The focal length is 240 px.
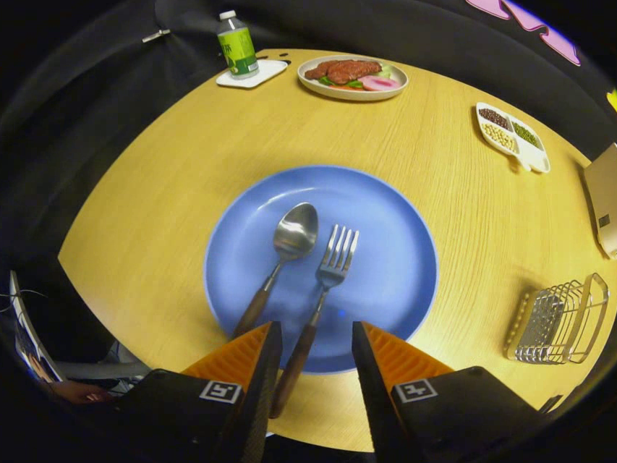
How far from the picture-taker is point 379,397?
0.068 metres

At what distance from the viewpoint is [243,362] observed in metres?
0.093

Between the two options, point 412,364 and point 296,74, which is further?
point 296,74

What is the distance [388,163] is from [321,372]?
26.9 cm

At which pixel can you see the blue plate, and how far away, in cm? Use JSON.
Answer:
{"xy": [386, 208], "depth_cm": 23.1}

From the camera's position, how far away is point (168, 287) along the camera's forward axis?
0.233 m

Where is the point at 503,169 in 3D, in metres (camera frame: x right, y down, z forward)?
(0.288, -0.107, 0.251)

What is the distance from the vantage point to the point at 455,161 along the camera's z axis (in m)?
0.268

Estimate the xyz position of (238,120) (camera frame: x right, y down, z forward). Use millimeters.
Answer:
(-118, -209, 340)

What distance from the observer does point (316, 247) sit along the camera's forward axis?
0.228m

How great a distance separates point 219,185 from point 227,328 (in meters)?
0.196

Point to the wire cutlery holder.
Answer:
[560, 320]

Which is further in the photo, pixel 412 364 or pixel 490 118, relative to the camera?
pixel 490 118

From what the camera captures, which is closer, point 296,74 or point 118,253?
point 118,253

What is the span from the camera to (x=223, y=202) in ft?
0.889

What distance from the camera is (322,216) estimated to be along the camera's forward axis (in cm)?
23.9

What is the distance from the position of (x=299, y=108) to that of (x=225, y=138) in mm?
133

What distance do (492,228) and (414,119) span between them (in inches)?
8.91

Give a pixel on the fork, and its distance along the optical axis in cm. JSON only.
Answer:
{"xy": [328, 281], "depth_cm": 21.0}

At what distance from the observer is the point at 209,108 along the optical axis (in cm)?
37.1
